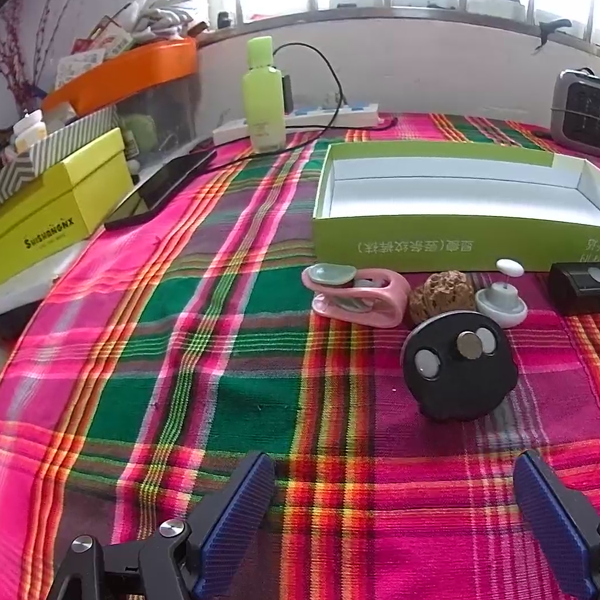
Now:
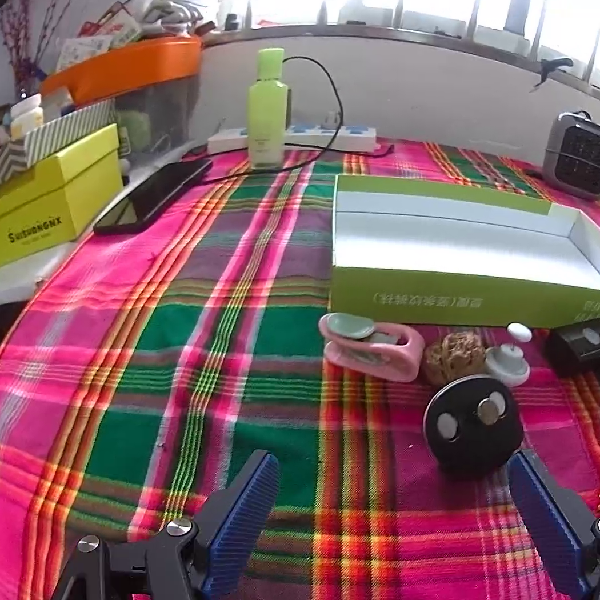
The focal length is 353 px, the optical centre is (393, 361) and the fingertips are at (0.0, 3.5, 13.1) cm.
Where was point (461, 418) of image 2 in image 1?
[444, 356]
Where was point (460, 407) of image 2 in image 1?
[442, 344]
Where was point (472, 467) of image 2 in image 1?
[458, 409]
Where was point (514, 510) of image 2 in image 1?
[508, 460]
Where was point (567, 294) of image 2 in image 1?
[568, 233]
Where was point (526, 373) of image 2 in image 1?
[522, 312]
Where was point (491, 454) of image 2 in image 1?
[479, 395]
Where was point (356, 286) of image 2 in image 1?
[339, 237]
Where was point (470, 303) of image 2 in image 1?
[460, 246]
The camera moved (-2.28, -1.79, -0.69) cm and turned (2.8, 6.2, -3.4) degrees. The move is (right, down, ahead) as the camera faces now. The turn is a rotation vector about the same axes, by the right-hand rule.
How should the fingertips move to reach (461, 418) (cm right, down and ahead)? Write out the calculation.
In image 1: (444, 356)
Lens distortion: small
Without the rotation = (444, 356) rotated by (-2.8, -6.2, 3.4) degrees = (405, 375)
Shift in x = 405 - 461 = -56 px
Pixels from centre = 405 - 393 = 12 px
Depth = (focal length * move right - pixels from centre * move ahead) / shift = (353 * (-2.28) - 12 * (-0.69)) / (-56) = (-804.84 - (-8.28)) / (-56) = -796.56 / (-56) = 14.2 cm
Right of the camera = (x - centre x) * depth / focal length = (461 - 393) * 14.2 / 353 = 2.7 cm
Down from the camera = (y - centre y) * depth / focal length = (418 - 361) * 14.2 / 353 = 2.3 cm
Offset = (right, down, depth) - fingertips = (2.7, 2.3, 14.2) - (0.0, 3.5, 13.1) = (2.7, -1.2, 1.1) cm
Between the fingers? maybe
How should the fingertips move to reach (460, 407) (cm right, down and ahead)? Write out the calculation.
In image 1: (442, 344)
Lens distortion: small
Without the rotation = (442, 344) rotated by (-2.8, -6.2, 3.4) degrees = (404, 363)
Shift in x = 404 - 460 = -56 px
Pixels from centre = 404 - 393 = 11 px
Depth = (focal length * move right - pixels from centre * move ahead) / shift = (353 * (-2.28) - 11 * (-0.69)) / (-56) = (-804.84 - (-7.59)) / (-56) = -797.25 / (-56) = 14.2 cm
Right of the camera = (x - centre x) * depth / focal length = (460 - 393) * 14.2 / 353 = 2.7 cm
Down from the camera = (y - centre y) * depth / focal length = (407 - 361) * 14.2 / 353 = 1.9 cm
Offset = (right, down, depth) - fingertips = (2.7, 1.9, 14.2) - (0.0, 3.5, 13.1) = (2.7, -1.6, 1.1) cm
Between the fingers? maybe
